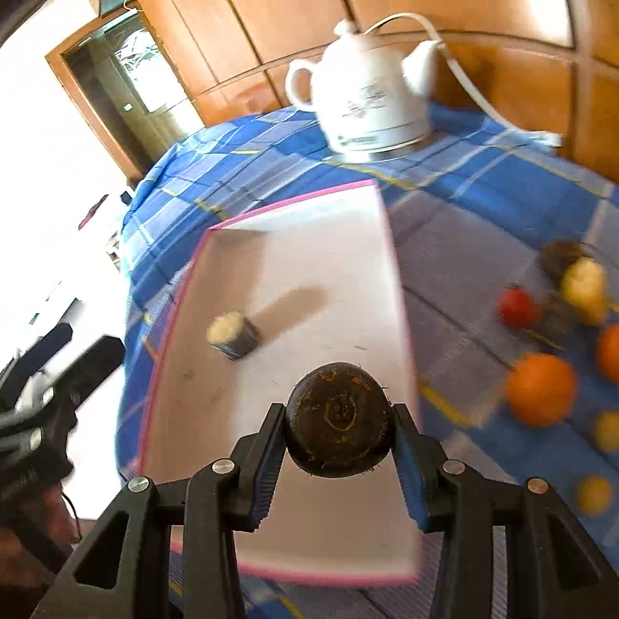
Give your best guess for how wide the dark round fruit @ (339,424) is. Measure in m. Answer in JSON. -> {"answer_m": 0.040}
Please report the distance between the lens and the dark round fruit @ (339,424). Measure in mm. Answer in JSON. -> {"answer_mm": 101}
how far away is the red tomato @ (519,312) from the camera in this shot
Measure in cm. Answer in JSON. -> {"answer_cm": 15.6}
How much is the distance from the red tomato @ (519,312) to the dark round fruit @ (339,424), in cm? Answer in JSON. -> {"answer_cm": 13.2}
